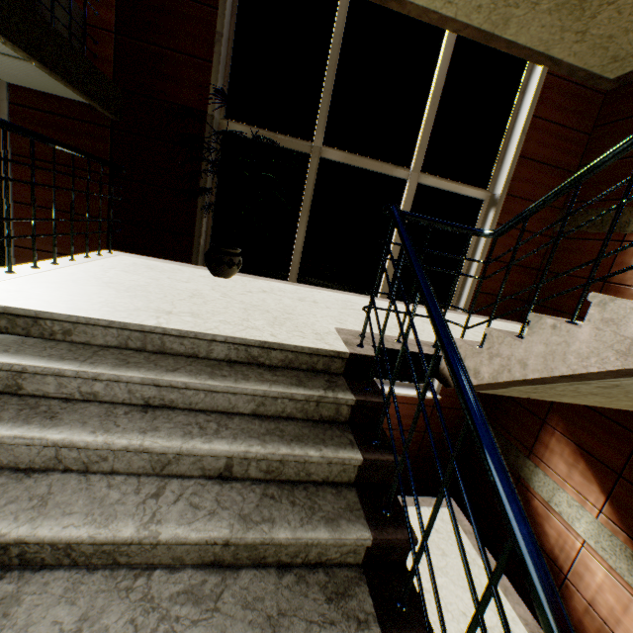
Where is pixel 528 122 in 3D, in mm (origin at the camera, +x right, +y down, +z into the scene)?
(2820, -2583, 4207)

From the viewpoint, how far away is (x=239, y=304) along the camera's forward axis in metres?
2.70

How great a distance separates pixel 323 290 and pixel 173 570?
11.0 ft

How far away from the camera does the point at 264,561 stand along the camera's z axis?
137 centimetres

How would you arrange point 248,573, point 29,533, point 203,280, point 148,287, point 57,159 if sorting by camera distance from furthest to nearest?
1. point 57,159
2. point 203,280
3. point 148,287
4. point 248,573
5. point 29,533

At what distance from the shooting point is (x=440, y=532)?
515 cm

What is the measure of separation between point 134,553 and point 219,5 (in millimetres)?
4749

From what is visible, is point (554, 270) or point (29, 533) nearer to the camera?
point (29, 533)

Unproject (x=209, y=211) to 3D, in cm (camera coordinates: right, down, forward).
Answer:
(-138, -136, 407)

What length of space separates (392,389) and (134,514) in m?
1.28

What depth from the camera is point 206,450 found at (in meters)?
1.47

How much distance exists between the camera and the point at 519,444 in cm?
474

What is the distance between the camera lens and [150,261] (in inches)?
146

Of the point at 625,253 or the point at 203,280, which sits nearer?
the point at 203,280

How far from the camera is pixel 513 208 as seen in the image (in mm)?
4539

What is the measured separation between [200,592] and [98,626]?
1.07 feet

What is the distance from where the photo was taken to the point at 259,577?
1316 mm

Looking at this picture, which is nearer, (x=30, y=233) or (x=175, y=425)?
(x=175, y=425)

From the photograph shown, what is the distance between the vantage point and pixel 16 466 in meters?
1.38

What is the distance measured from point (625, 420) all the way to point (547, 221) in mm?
2820

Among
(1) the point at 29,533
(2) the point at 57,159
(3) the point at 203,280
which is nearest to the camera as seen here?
(1) the point at 29,533

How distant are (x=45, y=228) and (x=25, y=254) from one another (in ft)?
1.34

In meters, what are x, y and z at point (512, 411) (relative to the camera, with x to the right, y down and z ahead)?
(3.07, 1.49, 4.95)
